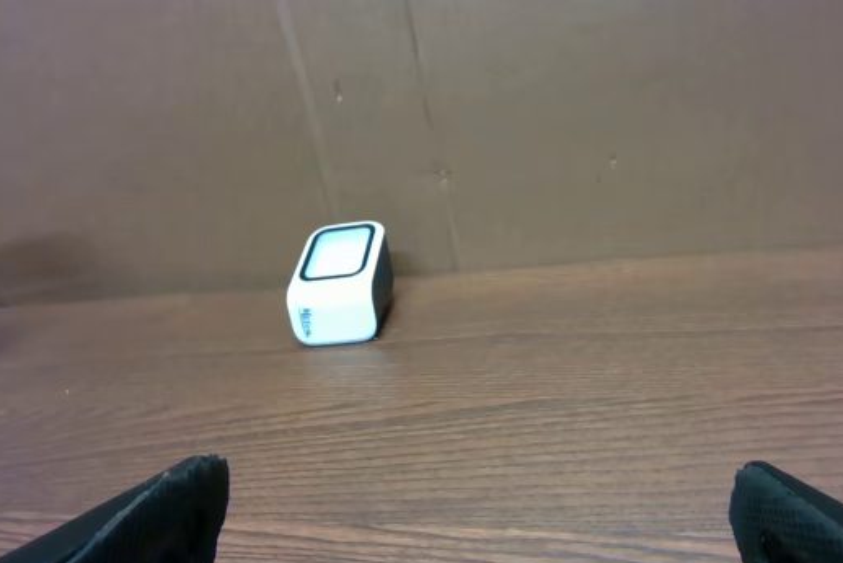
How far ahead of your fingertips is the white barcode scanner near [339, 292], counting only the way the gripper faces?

Estimated 38.9 cm.

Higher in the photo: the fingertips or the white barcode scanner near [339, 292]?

The white barcode scanner near [339, 292] is higher in the photo.

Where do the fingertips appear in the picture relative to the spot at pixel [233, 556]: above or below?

The fingertips appear above the spot at pixel [233, 556] in the picture.

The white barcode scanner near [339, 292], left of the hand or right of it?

I'd say left.

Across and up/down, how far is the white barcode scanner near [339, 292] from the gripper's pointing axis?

It's 13.9 cm left and 14.1 cm down in the gripper's frame.

